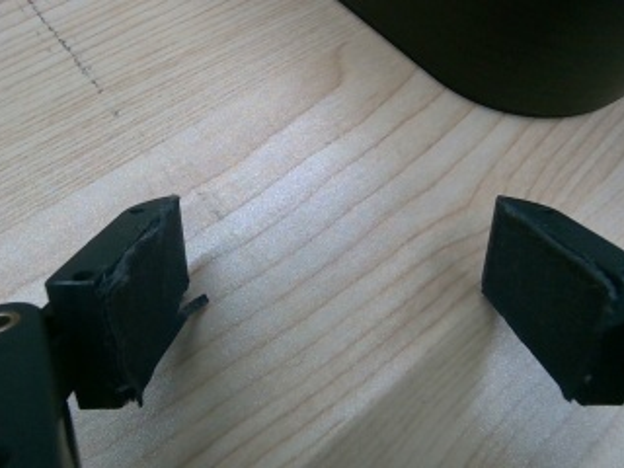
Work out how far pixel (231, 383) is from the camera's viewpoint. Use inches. 3.6 in
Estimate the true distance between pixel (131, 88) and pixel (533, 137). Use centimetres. 12.0 cm
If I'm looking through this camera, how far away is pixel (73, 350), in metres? 0.064 m
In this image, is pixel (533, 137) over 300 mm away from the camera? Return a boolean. false
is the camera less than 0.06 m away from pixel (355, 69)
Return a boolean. false
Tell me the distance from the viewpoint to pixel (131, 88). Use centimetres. 12.6 cm
